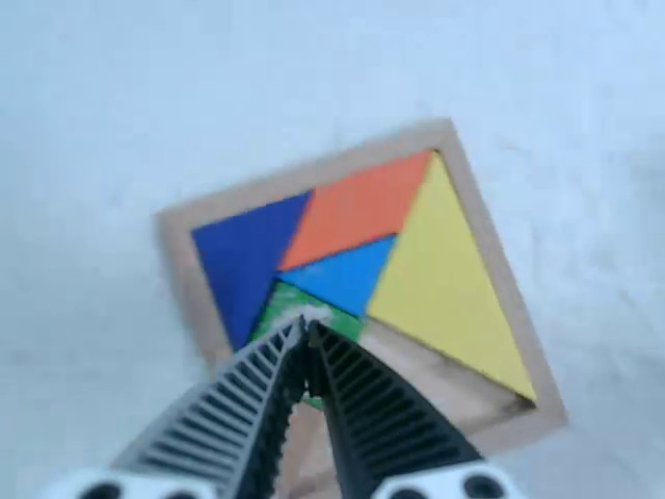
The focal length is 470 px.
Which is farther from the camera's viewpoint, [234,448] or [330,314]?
[330,314]

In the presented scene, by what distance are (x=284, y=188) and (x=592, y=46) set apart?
0.454 feet

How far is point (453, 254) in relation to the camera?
0.185 meters

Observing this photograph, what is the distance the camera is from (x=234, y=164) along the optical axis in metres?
0.187

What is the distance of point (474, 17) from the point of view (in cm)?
19.4

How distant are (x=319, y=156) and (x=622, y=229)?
4.86 inches

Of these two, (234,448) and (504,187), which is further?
(504,187)

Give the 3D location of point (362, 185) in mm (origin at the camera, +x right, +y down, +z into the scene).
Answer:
(11, -27, 184)

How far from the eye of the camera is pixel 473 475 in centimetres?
7.6

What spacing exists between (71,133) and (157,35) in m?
0.052

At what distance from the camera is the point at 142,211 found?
7.28 inches

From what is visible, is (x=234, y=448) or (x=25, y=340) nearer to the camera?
(x=234, y=448)

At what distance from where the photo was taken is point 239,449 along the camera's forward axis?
8.6 centimetres

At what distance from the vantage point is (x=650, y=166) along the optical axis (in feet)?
0.618

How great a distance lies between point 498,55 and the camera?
19.2 cm

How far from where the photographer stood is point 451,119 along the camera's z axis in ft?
0.621

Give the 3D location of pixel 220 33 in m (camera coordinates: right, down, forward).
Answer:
(-0.046, -0.089, 0.190)

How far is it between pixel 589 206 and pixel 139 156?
0.179 metres

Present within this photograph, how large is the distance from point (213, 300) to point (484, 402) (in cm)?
11.1

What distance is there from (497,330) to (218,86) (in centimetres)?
14.6

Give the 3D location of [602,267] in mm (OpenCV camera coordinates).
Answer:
(105, 5, 185)
